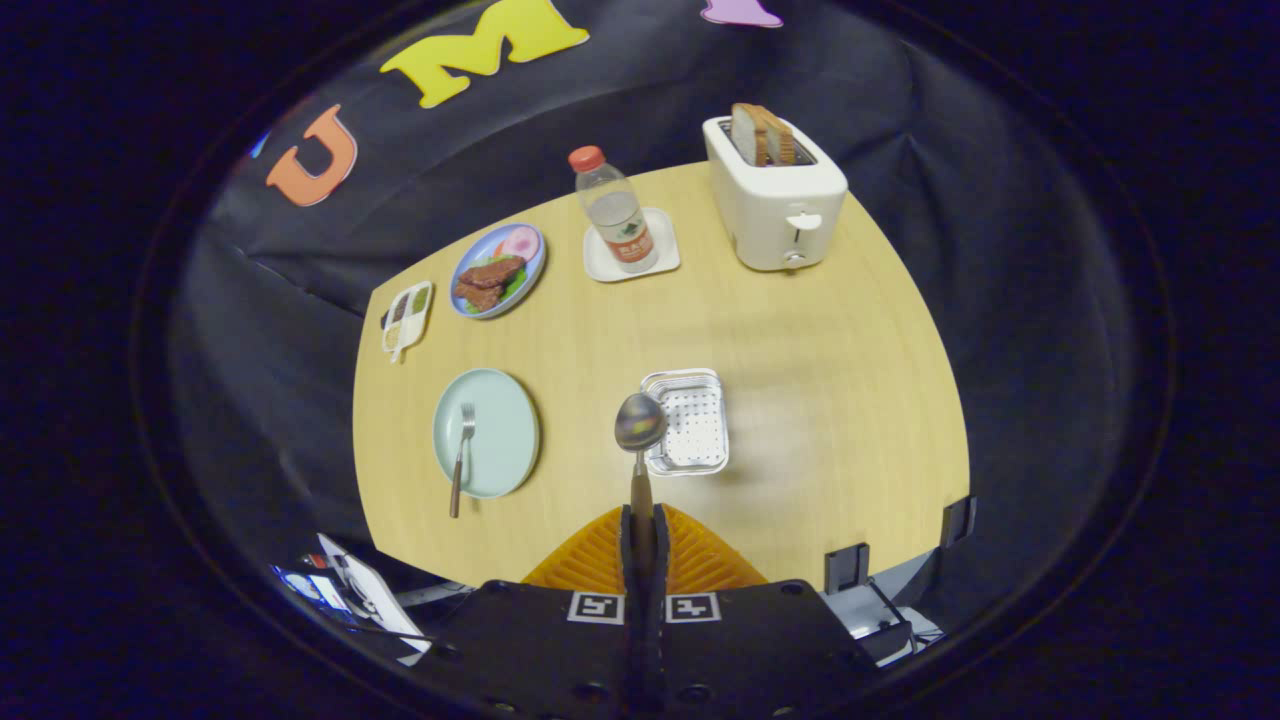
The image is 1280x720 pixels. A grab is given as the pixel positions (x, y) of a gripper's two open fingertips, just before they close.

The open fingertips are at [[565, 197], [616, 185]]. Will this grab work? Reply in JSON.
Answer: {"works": false, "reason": "misses"}

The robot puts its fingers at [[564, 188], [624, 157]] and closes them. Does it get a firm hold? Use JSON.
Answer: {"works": true}

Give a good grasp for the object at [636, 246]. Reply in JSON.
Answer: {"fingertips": [[569, 179], [617, 167]]}

